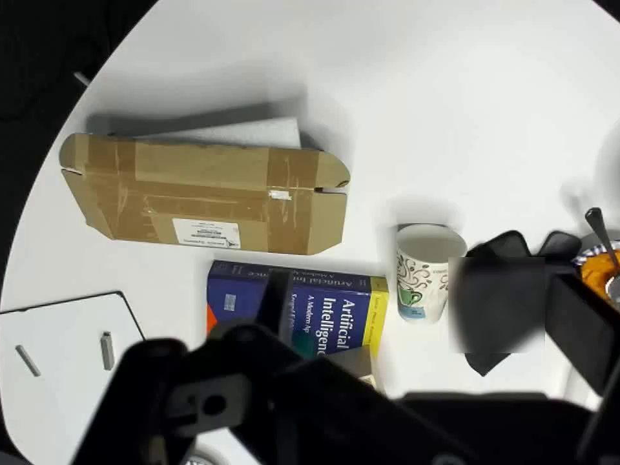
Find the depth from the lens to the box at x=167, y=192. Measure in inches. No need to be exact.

Roughly 20 inches from the viewpoint.

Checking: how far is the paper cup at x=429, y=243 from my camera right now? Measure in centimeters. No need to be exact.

Roughly 60 centimeters from the viewpoint.

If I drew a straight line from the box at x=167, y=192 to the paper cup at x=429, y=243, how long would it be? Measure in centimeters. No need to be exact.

I get 32 centimeters.

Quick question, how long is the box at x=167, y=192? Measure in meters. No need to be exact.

I'd guess 0.31 meters.

